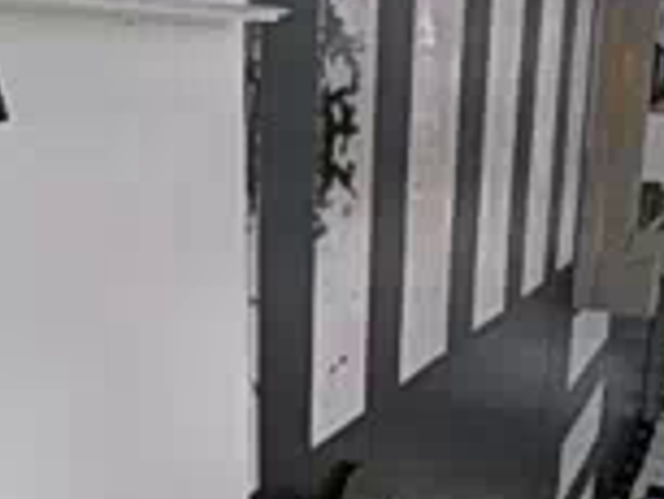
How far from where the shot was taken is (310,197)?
101.57 inches

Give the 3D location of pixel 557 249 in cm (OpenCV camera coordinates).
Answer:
(139.4, 1.0, 585.5)

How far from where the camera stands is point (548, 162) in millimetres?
5393

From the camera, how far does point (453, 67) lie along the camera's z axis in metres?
3.632

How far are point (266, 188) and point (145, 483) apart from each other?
1.752 metres

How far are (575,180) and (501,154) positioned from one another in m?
2.011

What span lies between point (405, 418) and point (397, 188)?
2.896 ft

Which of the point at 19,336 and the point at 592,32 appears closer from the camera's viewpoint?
the point at 19,336

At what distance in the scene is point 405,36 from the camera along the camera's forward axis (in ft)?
10.274

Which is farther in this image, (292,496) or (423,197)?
(423,197)

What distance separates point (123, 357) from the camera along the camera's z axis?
0.598 metres

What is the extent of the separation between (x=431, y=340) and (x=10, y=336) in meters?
3.243

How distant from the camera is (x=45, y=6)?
520 mm

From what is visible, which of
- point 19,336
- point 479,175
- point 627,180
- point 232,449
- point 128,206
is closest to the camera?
point 19,336

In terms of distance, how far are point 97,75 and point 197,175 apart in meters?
0.121

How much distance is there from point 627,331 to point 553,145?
5377 mm

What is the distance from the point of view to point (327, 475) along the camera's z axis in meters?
2.865

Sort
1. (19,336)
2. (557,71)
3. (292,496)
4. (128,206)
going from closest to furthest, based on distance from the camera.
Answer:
(19,336)
(128,206)
(292,496)
(557,71)

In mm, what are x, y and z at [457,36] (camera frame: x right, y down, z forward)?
(472, -789, 3635)

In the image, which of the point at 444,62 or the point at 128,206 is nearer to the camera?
the point at 128,206

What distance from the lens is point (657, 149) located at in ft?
27.622

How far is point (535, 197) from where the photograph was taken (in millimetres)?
5176

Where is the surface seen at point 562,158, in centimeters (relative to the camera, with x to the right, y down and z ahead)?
(137.8, -53.5, 573.4)
